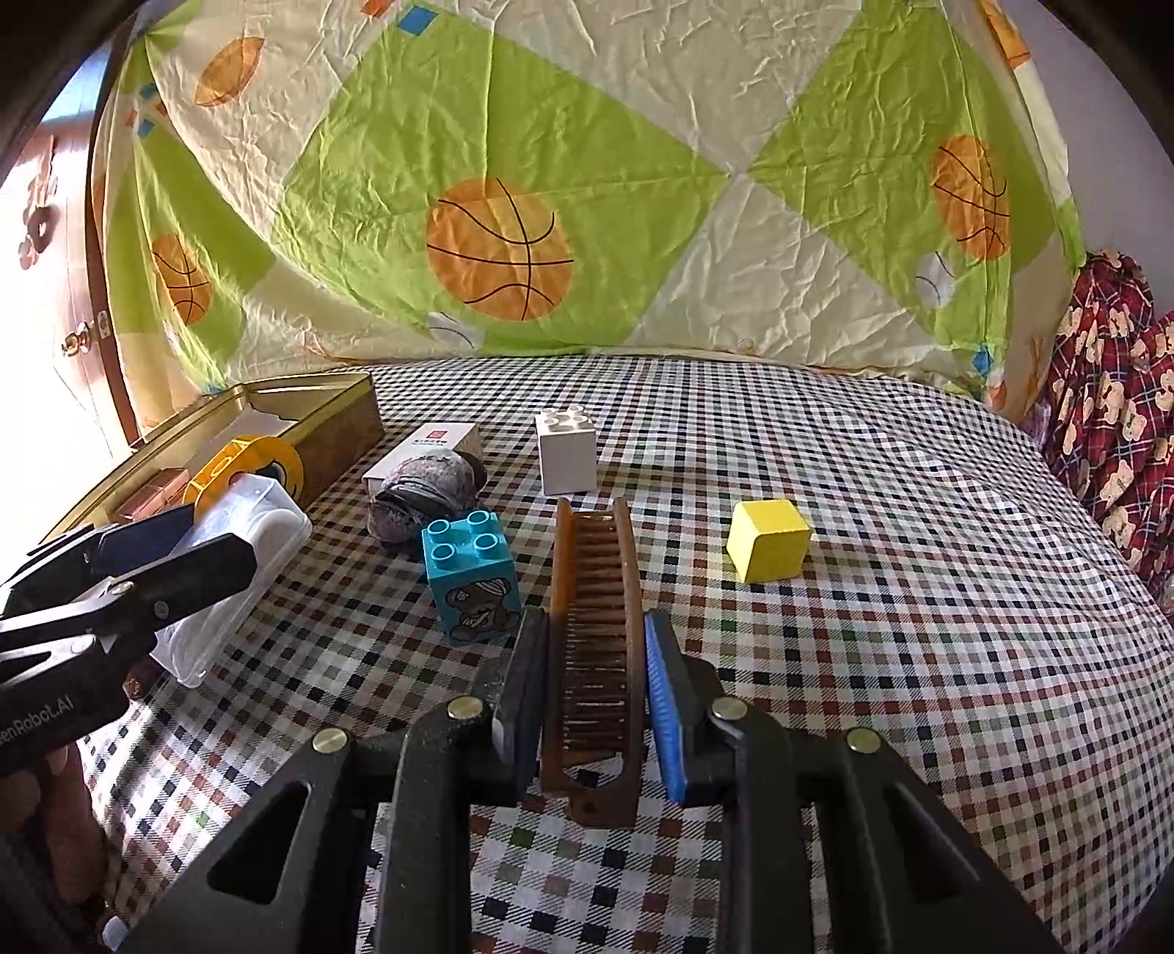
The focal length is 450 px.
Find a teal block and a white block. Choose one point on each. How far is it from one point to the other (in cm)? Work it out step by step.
Teal block: at (470, 580), depth ≈ 15.2 cm
White block: at (566, 452), depth ≈ 24.3 cm
Gap in the image plane ≈ 6.2 cm
Depth gap = 24.3 − 15.2 = 9.1 cm
Total distance = √(gap in the image plane² + depth gap²) = √(6.2² + 9.1²) = 11.0 cm
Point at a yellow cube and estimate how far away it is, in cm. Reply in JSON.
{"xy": [767, 540], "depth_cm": 17.9}
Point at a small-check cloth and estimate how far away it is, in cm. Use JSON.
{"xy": [844, 514], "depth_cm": 23.2}
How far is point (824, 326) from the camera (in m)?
0.405
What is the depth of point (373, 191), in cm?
35.2
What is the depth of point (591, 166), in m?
0.340
